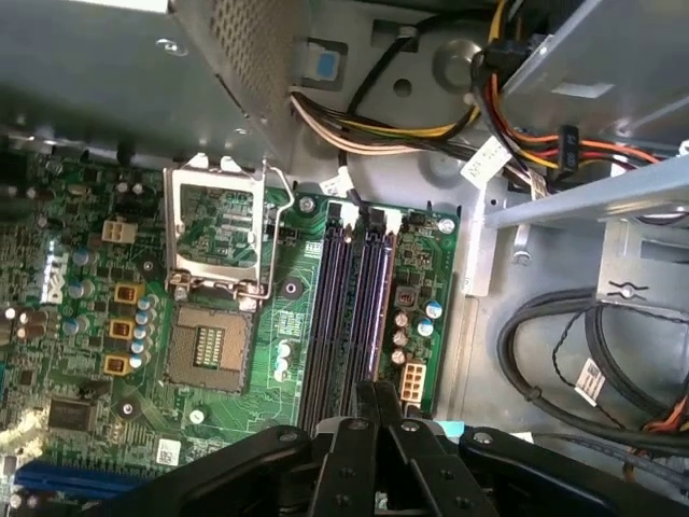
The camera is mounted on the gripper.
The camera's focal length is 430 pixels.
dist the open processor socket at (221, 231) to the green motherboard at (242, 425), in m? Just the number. 0.101
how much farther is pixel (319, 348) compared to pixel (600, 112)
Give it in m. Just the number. 0.035
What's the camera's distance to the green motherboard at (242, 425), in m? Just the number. 0.220
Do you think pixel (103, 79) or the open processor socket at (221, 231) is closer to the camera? pixel (103, 79)
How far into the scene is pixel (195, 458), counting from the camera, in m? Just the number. 0.219
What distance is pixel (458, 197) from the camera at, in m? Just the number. 0.228
